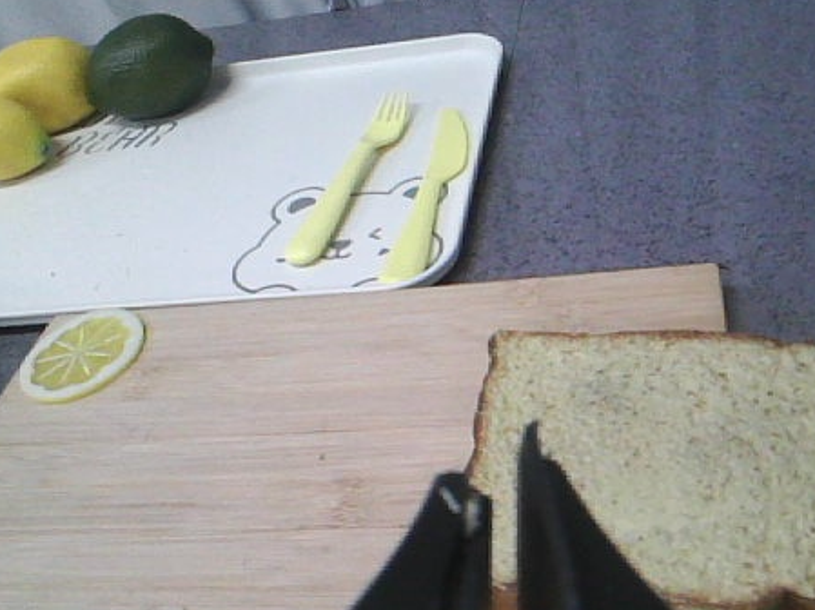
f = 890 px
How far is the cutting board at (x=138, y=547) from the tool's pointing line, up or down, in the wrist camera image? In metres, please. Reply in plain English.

Target offset 0.136 m down.

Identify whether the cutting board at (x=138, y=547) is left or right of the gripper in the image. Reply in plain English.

Pretty sure it's left.

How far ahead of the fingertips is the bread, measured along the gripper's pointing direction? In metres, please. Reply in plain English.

0.156 m ahead.

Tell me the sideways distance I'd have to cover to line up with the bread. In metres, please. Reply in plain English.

I'd say 0.078 m to the right.

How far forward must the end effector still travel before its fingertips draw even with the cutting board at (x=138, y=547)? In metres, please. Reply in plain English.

About 0.180 m.

